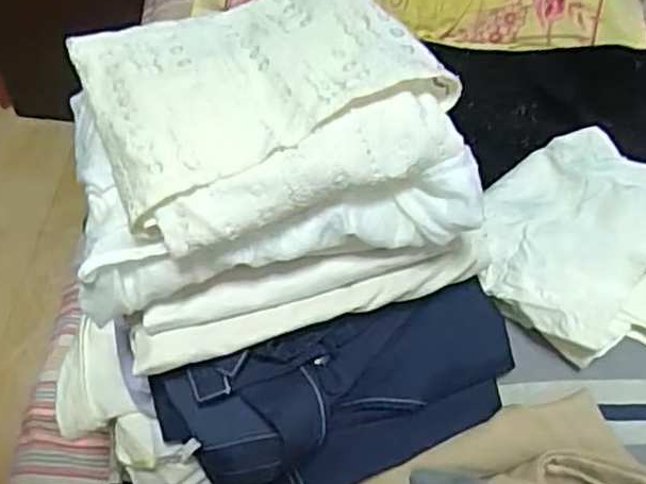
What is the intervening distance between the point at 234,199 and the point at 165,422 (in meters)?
0.192

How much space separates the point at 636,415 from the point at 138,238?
38.7cm

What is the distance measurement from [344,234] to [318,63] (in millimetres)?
103

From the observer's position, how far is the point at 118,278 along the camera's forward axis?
1.418 ft

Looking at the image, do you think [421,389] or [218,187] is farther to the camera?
[421,389]

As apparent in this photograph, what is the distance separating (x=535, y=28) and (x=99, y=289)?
95.0 cm

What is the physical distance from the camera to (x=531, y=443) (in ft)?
1.682

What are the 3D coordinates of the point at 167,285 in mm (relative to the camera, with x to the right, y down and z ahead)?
(-92, 26, 438)

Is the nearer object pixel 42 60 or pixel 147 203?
pixel 147 203

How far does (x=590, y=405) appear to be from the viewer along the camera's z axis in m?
0.512

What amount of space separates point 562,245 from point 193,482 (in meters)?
0.334

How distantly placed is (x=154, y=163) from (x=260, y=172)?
0.057 meters

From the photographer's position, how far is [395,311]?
0.522 metres

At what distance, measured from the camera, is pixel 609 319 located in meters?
0.533

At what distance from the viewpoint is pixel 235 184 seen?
39.7 centimetres

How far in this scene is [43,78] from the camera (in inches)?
64.53

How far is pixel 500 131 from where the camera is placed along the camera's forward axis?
687 mm

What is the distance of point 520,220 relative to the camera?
0.584 meters

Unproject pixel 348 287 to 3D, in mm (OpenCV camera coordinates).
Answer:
(17, 31, 489)

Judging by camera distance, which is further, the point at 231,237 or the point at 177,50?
the point at 177,50

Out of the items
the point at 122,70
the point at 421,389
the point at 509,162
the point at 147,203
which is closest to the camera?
the point at 147,203

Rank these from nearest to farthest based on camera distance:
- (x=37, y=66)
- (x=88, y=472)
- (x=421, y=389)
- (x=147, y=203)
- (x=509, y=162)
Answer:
1. (x=147, y=203)
2. (x=421, y=389)
3. (x=509, y=162)
4. (x=88, y=472)
5. (x=37, y=66)

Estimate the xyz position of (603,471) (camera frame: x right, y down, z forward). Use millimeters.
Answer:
(197, 161, 501)
